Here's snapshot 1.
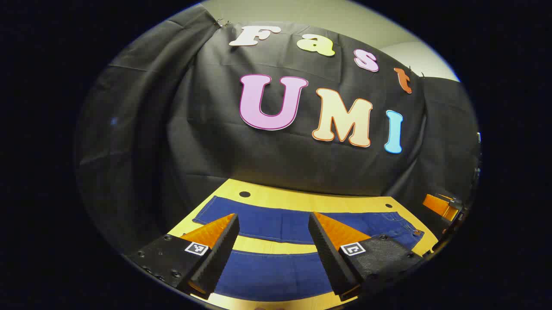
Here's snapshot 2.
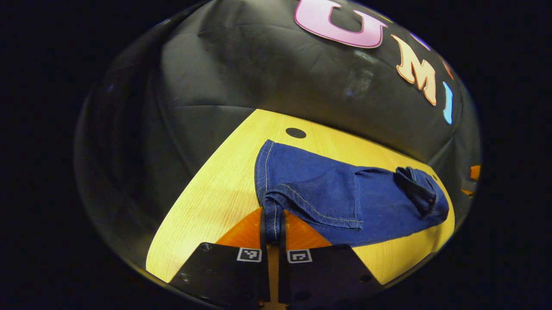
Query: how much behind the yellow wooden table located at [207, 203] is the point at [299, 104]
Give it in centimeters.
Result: 24.9 centimeters.
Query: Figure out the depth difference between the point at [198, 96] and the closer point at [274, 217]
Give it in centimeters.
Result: 21.2 centimeters.
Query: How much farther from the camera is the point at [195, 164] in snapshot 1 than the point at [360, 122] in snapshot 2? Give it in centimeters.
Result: 25.8 centimeters.
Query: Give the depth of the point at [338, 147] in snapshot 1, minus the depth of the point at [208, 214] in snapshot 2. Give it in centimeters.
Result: 47.8 centimeters.
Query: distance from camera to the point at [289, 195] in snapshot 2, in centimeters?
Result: 15.2 centimeters.
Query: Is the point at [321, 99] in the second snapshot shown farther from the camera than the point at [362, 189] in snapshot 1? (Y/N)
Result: N.
